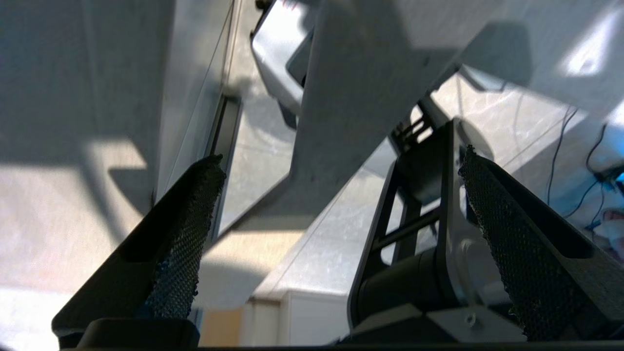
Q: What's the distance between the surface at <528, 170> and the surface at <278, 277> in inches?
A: 69.2 inches
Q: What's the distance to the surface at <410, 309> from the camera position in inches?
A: 12.7 inches
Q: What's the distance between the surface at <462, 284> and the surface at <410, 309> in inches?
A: 2.4 inches
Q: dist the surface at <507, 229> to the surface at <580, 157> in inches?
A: 67.0 inches
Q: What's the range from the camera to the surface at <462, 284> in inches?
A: 12.9 inches
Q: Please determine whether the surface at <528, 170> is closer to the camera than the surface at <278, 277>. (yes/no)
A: Yes
